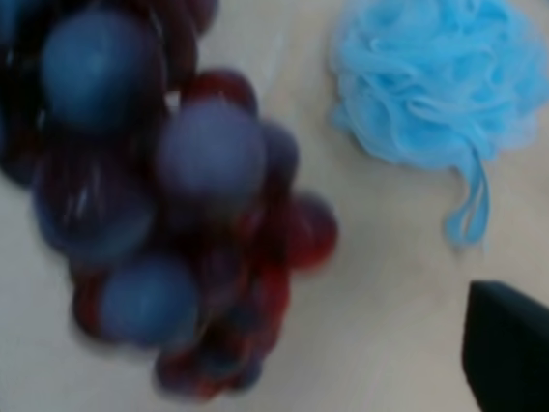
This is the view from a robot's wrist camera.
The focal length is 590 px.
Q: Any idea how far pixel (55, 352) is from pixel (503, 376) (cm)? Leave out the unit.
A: 26.5
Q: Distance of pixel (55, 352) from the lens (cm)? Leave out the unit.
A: 31.5
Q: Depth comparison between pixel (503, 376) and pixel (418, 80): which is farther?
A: pixel (418, 80)
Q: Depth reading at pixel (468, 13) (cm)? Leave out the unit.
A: 33.3
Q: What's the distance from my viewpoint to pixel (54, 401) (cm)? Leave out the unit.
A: 30.4
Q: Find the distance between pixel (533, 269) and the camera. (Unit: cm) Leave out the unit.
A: 33.5
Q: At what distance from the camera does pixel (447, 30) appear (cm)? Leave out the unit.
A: 33.1
